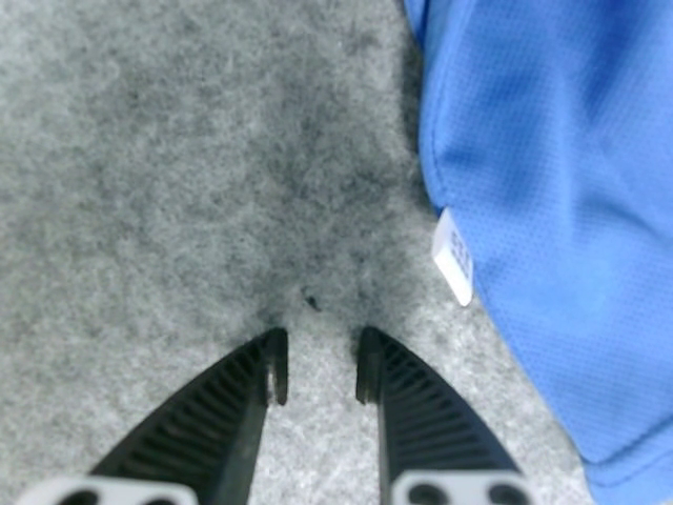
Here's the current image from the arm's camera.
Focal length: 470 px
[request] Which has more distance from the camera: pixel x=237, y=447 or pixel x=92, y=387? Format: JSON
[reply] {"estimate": "pixel x=92, y=387"}
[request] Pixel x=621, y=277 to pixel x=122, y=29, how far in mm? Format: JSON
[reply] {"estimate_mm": 132}
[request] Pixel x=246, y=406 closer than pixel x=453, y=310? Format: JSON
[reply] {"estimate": true}
